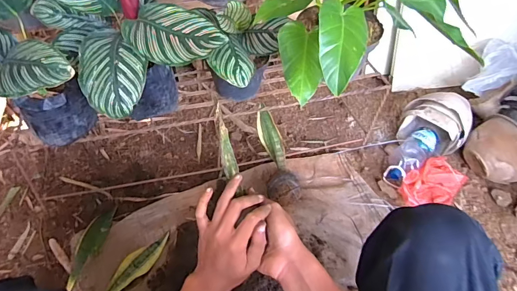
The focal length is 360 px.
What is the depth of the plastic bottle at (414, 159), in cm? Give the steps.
Opposite edges: (383, 179), (437, 132)
Physical span ≈ 22.6 cm
Span in the image = √((437 − 383)² + (179 − 132)²) = 72 px
Distance = focal length × physical span ÷ span in the image = 360 × 22.6 ÷ 72 = 113.0 cm
